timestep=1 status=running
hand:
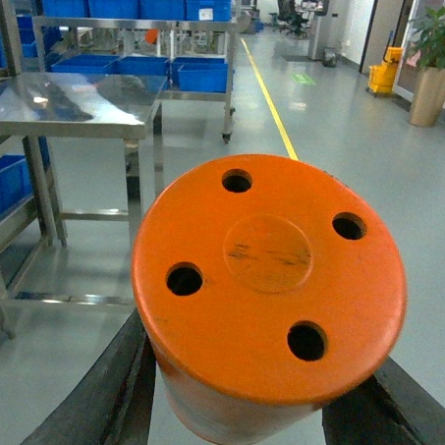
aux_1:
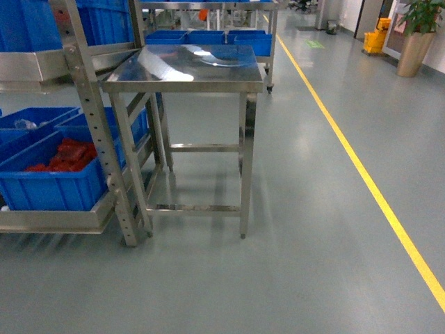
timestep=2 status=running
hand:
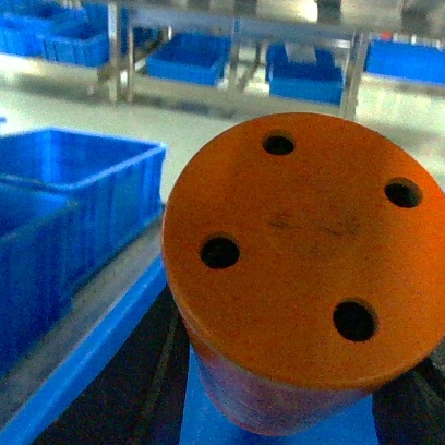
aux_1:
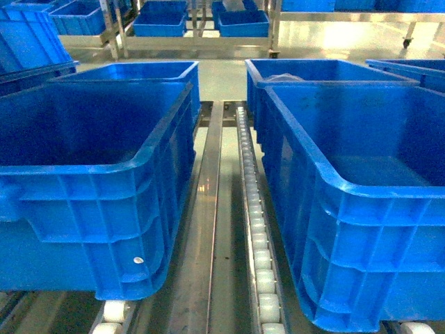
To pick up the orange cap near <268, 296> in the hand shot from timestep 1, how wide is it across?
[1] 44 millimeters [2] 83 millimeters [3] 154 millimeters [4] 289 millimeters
1
